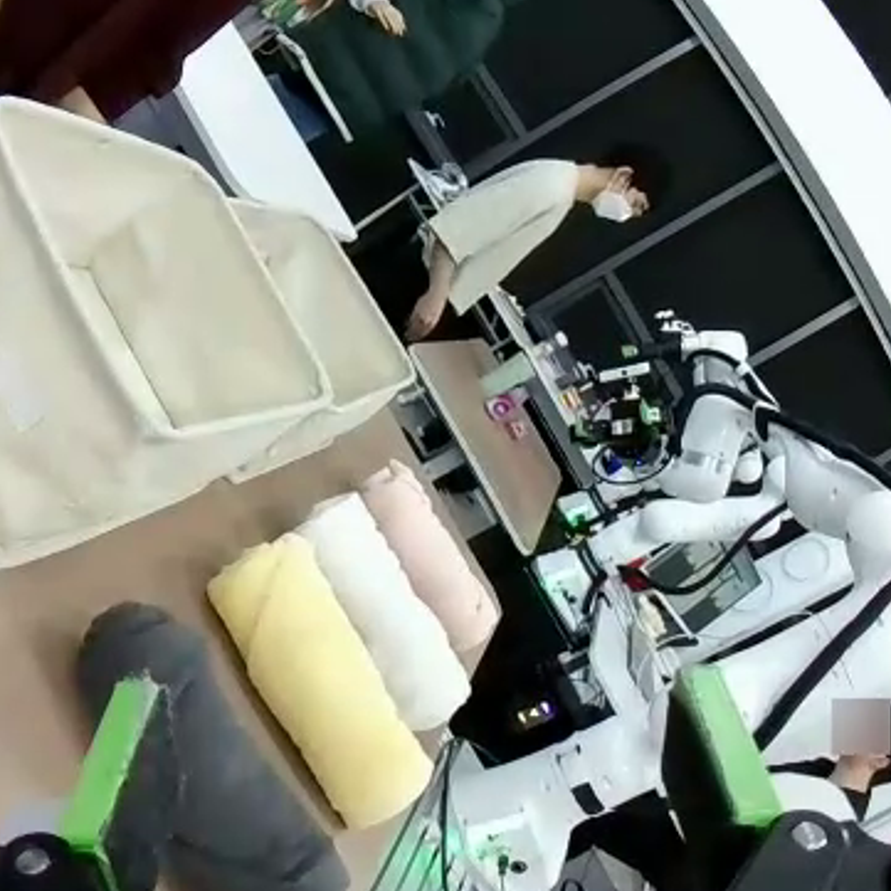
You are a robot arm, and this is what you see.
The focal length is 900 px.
With the dark grey towel at (248, 855) as the reference, the pink towel at (418, 534) lies to the right in the picture.
Left/right direction to push the white towel at (406, 642) to the dark grey towel at (248, 855): left.
the yellow towel at (307, 662) is the destination; in depth from the camera, the pink towel at (418, 534) goes closer
